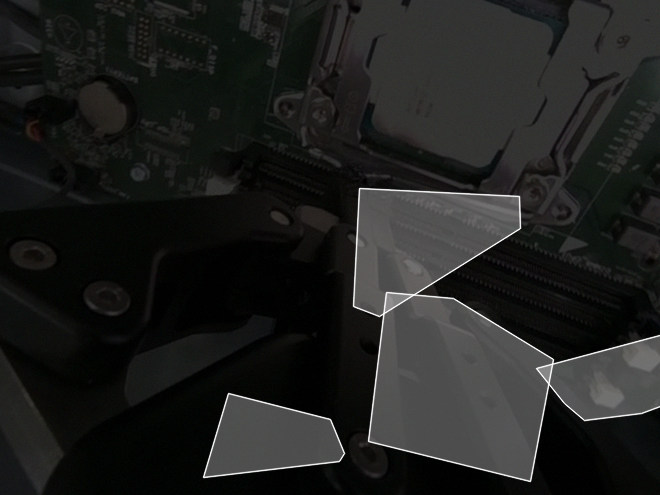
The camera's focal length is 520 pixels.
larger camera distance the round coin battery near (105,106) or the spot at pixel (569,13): The round coin battery near (105,106)
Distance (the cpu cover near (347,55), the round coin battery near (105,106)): 92 mm
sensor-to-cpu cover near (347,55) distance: 149 mm
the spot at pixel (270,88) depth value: 167 mm
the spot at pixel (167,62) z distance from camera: 172 mm
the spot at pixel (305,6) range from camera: 151 mm
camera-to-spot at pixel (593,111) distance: 142 mm
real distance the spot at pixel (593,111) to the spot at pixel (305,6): 87 mm
